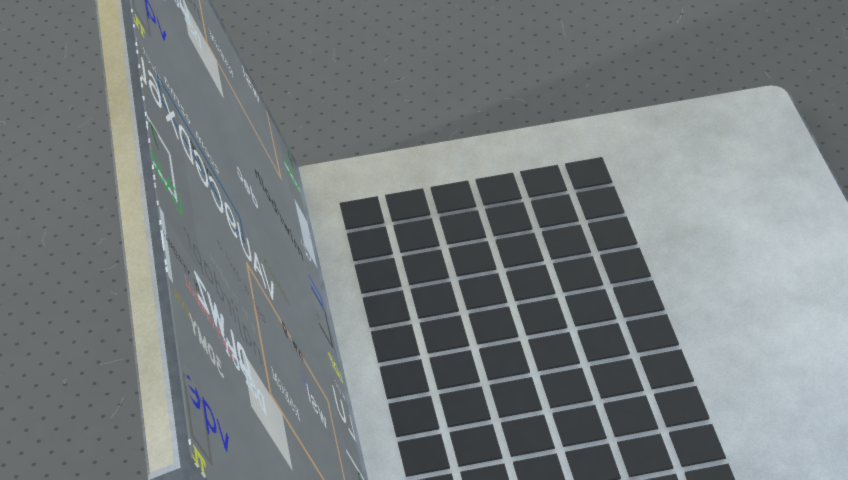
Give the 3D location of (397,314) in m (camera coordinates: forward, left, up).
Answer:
(0.722, 0.010, -0.029)

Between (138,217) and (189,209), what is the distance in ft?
0.171

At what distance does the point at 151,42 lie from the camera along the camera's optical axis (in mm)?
578

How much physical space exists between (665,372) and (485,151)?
0.146m

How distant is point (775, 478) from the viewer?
653mm

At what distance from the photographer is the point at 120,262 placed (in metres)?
0.773

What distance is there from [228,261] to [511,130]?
0.259 meters

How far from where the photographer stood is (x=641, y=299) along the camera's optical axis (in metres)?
0.720

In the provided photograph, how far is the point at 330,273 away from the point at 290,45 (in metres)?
0.169

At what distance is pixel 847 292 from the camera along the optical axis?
2.354 ft

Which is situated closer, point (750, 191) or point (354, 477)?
point (354, 477)

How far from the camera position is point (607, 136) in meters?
0.794

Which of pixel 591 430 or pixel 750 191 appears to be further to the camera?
pixel 750 191

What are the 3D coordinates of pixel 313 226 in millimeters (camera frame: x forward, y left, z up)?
(764, 45, 5)

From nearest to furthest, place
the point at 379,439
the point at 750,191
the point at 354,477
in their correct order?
the point at 354,477
the point at 379,439
the point at 750,191

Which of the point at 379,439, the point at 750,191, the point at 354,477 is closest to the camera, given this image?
the point at 354,477

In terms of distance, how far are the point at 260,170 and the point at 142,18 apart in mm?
121

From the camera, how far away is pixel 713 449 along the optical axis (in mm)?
663

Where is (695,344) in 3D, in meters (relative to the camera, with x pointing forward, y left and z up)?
(0.702, -0.101, -0.039)

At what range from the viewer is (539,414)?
26.84 inches

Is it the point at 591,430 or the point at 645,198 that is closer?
the point at 591,430

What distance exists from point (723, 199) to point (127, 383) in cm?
24.8

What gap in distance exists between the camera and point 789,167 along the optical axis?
0.772 metres
